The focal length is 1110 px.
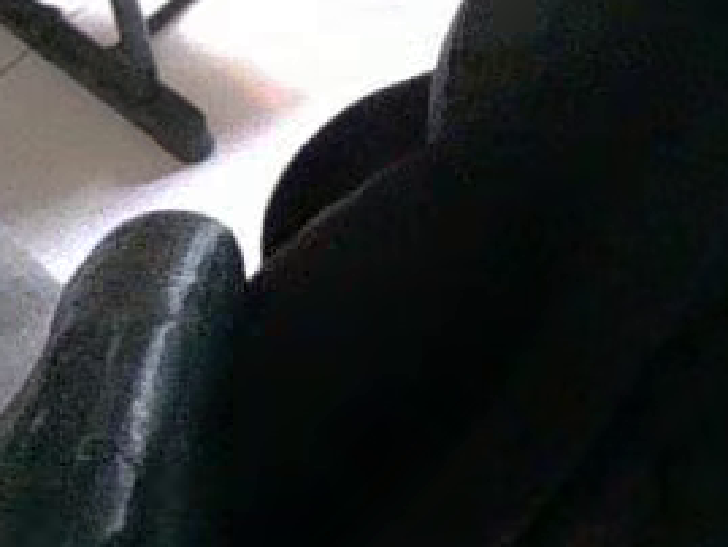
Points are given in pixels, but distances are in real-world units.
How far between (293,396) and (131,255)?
18mm

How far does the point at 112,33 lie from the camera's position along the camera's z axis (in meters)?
0.982

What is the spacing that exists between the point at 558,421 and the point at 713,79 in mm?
25

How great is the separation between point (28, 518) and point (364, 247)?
0.031 metres

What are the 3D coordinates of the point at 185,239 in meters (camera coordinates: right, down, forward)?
(-0.015, -0.003, 0.092)

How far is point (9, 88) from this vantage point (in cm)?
94.4

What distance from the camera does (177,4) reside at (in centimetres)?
101.3

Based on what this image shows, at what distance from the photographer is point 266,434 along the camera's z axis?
85 millimetres

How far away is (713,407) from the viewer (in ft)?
0.236

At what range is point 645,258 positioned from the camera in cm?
6.9

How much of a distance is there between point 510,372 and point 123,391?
0.026 metres

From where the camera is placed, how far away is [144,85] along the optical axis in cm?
91.5

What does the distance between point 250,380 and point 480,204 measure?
0.025m

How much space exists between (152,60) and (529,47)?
86.7 centimetres

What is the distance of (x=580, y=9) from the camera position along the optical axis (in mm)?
65

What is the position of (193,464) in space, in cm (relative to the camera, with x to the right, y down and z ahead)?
(-1.1, 1.3, 7.4)

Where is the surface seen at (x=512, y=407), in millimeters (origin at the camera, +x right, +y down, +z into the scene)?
(10, 9, 77)

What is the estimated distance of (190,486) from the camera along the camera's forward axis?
0.072 m
